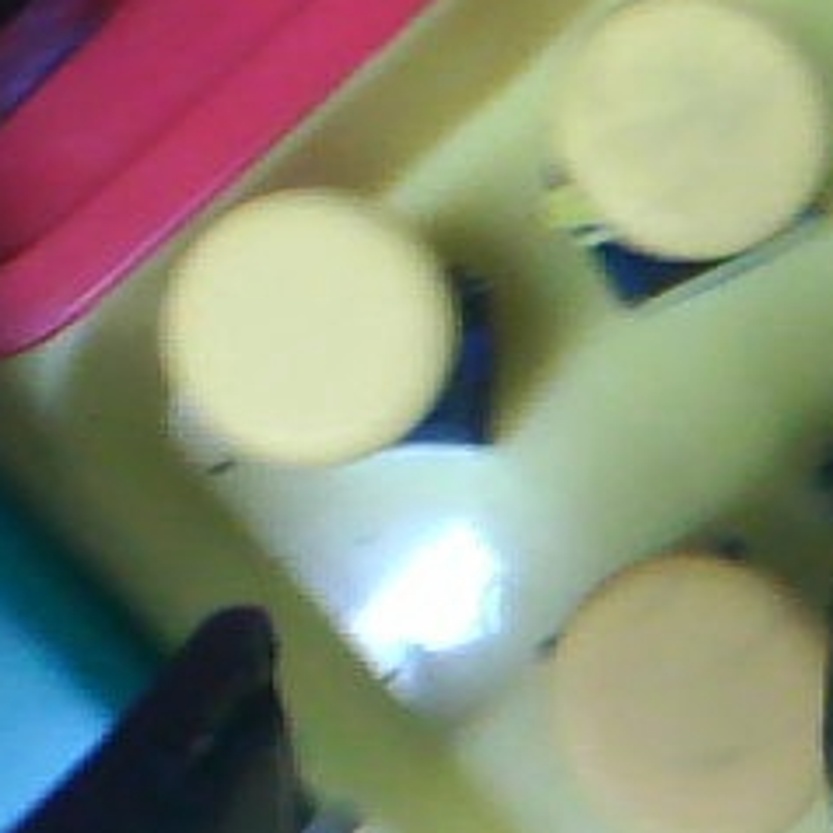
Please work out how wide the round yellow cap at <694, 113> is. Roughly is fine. 0.04 metres
